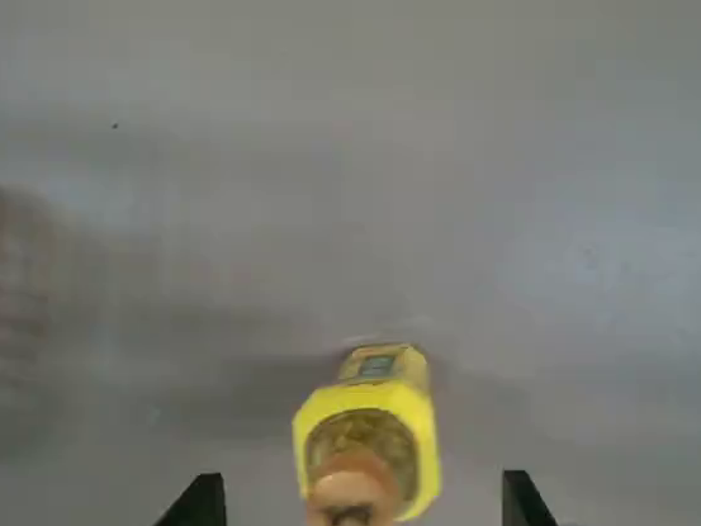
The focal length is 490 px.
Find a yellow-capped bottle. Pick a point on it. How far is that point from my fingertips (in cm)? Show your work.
Where the fingertips would meet: pixel (367, 477), depth ≈ 15.6 cm
Yellow-capped bottle: pixel (365, 445), depth ≈ 19.7 cm
Ahead = object depth − fingertip depth = 19.7 − 15.6 = 4.1 cm
Right of the fingertips ≈ -0.3 cm
Down from the fingertips ≈ 0.2 cm
Distance = √(ahead² + right² + down²) = √(4.1² + (-0.3)² + 0.2²) = 4.1 cm
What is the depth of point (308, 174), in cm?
36.6
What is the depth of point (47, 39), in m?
0.372
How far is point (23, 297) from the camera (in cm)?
37.9
